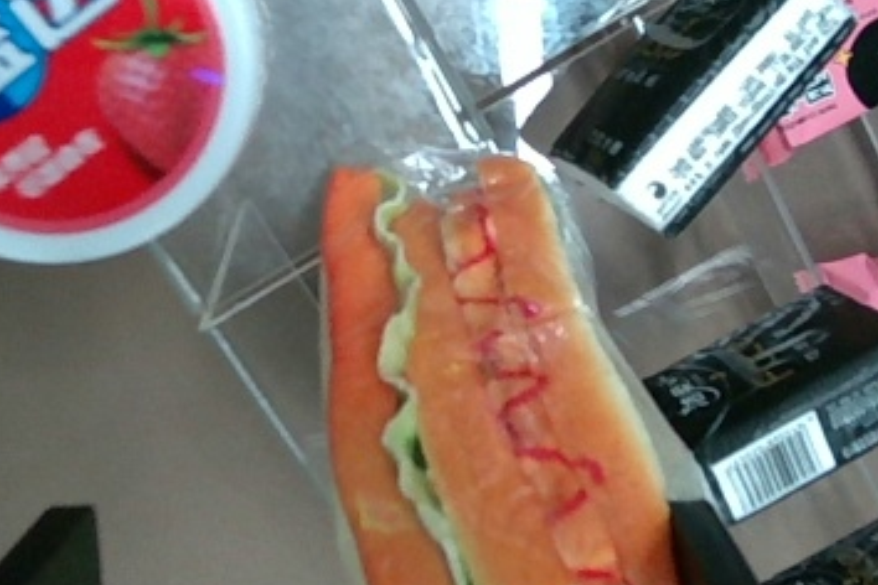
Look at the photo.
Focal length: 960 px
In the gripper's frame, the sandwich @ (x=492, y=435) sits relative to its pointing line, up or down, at 0.7 inches up.
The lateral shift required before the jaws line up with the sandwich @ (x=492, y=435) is 0.6 inches to the right.
